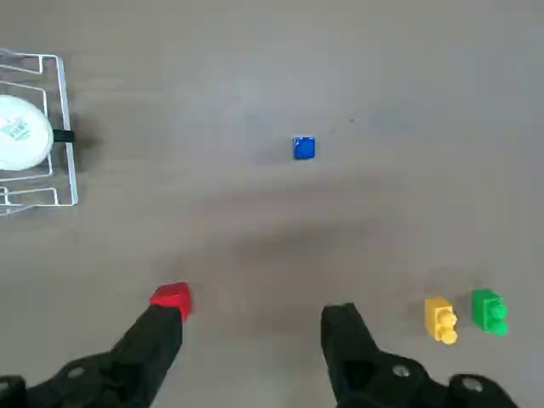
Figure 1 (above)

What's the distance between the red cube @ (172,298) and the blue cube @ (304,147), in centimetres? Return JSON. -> {"estimate_cm": 31.3}
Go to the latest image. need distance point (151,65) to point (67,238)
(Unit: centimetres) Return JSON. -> {"estimate_cm": 31.4}
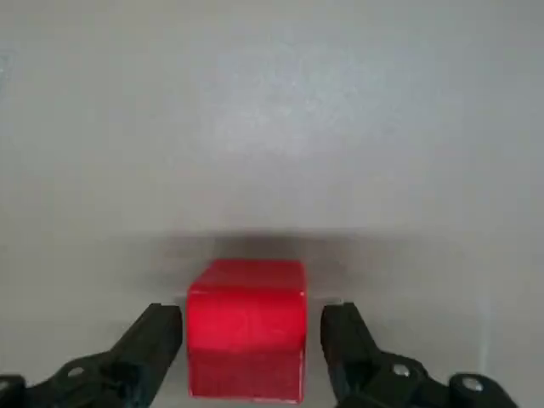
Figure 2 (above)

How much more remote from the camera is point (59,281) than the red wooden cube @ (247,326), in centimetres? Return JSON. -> {"estimate_cm": 6.0}
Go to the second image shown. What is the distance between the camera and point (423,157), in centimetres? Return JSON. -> {"estimate_cm": 16.9}
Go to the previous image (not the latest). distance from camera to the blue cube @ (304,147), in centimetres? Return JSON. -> {"estimate_cm": 49.5}
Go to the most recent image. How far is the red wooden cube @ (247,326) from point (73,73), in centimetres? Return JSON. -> {"estimate_cm": 16.1}
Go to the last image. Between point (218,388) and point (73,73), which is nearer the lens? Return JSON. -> {"estimate": "point (218,388)"}
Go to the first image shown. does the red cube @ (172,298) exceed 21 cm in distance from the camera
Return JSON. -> {"estimate": true}
